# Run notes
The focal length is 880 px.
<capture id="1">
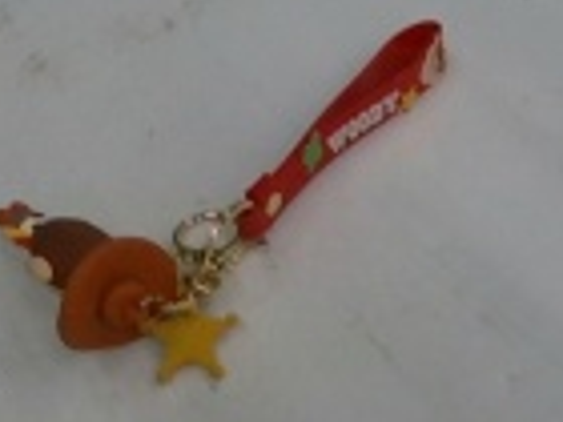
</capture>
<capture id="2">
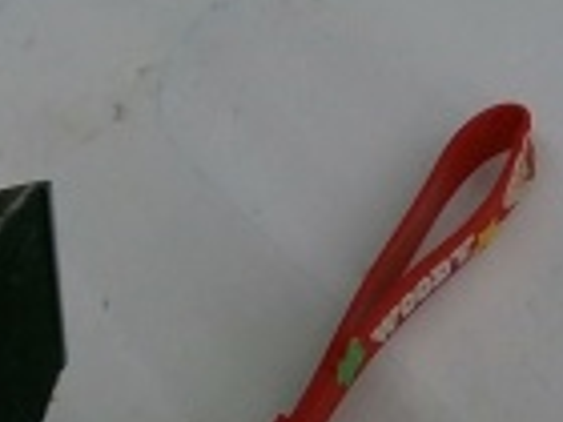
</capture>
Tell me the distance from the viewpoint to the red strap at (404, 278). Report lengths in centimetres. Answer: Around 19.4 cm.
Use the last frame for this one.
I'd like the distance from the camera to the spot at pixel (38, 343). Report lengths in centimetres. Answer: Around 9.5 cm.
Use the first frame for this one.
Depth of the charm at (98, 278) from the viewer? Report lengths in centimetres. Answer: Around 24.7 cm.
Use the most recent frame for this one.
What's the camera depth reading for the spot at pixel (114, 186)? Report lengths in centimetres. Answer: Around 23.1 cm.
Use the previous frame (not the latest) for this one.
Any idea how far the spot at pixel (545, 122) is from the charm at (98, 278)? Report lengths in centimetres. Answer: Around 16.3 cm.
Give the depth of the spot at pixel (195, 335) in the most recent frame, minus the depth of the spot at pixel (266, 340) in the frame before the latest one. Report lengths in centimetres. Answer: -5.7 cm.
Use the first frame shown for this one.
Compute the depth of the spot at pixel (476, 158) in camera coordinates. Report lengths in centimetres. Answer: Around 30.0 cm.
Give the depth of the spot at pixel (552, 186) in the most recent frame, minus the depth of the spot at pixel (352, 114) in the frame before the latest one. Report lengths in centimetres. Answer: -8.2 cm.
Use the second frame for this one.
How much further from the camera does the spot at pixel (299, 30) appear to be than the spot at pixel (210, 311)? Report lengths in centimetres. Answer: Around 3.5 cm.
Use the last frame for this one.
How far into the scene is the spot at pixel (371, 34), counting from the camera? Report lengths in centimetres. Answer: Around 24.2 cm.
